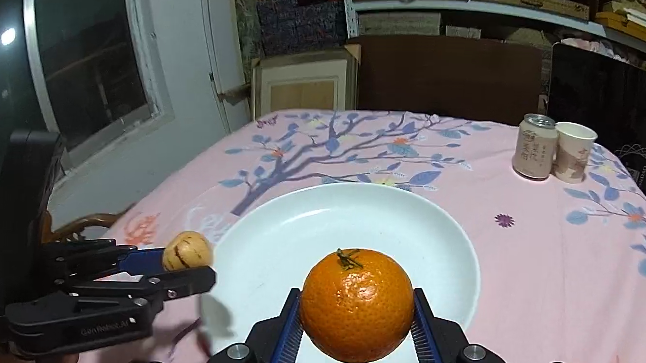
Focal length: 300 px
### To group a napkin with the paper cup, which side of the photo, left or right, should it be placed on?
right

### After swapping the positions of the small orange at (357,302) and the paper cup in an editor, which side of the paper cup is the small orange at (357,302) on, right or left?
right

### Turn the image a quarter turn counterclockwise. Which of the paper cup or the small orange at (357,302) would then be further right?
the small orange

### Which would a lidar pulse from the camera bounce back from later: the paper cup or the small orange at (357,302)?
the paper cup

